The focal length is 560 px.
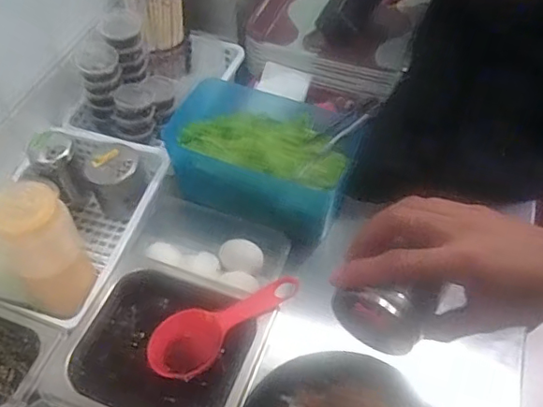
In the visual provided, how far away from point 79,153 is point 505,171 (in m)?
0.62

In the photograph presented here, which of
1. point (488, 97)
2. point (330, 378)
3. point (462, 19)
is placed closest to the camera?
point (330, 378)

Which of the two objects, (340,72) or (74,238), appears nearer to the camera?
(74,238)

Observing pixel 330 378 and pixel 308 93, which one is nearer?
pixel 330 378

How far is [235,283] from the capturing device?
610 millimetres

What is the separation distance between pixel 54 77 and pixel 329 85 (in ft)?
1.19

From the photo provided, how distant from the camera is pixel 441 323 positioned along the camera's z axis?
1.265ft

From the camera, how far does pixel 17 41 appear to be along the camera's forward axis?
617 millimetres

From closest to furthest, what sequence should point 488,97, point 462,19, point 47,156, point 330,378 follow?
point 330,378 → point 47,156 → point 462,19 → point 488,97

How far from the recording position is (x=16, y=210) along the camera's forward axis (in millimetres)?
466

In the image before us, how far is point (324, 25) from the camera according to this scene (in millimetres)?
799

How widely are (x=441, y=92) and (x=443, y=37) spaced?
8.5 cm

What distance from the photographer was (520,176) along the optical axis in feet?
2.86

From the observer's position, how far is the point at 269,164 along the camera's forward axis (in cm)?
64.2

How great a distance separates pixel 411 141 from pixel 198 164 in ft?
1.25

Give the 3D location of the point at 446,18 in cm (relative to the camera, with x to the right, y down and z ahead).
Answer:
(22.8, -24.2, 73.7)

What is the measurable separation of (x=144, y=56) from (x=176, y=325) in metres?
0.37

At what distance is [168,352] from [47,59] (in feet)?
1.23

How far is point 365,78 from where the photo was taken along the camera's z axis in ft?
2.54

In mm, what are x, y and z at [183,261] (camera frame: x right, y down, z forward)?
(-98, 64, 621)

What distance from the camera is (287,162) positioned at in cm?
64.4

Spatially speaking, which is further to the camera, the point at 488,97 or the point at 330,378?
the point at 488,97

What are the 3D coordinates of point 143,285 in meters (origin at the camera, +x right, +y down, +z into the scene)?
(-0.129, 0.083, 0.568)
